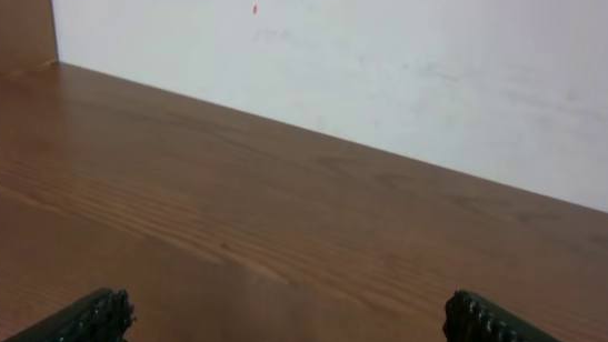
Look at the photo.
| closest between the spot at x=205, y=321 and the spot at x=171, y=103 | The spot at x=205, y=321 |
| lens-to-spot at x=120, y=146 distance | 447 mm |
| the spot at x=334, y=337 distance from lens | 283 mm |
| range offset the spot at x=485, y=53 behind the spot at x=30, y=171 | 168 mm |
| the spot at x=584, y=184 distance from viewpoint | 598 mm |
